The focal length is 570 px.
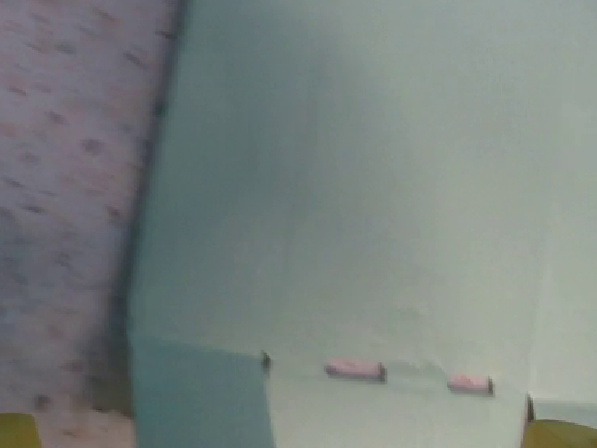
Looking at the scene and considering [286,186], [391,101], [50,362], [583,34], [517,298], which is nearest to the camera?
[50,362]

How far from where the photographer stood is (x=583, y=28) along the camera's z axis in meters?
0.216

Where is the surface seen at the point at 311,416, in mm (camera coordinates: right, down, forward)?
(3, 49, 144)

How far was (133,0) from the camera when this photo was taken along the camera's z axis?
0.410 ft

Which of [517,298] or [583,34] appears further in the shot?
[583,34]

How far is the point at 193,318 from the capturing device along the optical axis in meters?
0.129

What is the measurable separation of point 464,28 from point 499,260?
74 millimetres

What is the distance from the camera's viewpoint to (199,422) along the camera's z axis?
11.9 cm

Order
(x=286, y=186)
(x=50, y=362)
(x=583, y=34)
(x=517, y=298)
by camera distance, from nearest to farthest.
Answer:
(x=50, y=362) → (x=286, y=186) → (x=517, y=298) → (x=583, y=34)

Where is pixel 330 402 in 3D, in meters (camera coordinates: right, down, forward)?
(0.008, 0.047, 0.148)

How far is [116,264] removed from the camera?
12.0 cm

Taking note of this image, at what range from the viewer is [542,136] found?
200mm

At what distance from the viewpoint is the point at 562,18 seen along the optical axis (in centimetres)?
21.0

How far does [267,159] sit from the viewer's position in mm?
141

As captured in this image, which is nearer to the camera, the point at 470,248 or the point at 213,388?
the point at 213,388

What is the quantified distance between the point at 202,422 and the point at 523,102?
148mm

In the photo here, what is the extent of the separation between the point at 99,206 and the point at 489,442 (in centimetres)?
13.9

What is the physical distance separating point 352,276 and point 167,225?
53 mm

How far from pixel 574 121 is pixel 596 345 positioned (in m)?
0.082

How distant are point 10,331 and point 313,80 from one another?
94 millimetres

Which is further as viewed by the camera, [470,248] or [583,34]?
[583,34]

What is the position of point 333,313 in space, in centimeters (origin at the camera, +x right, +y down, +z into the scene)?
(0.9, 2.3, 15.0)

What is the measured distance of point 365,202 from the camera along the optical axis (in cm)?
15.7
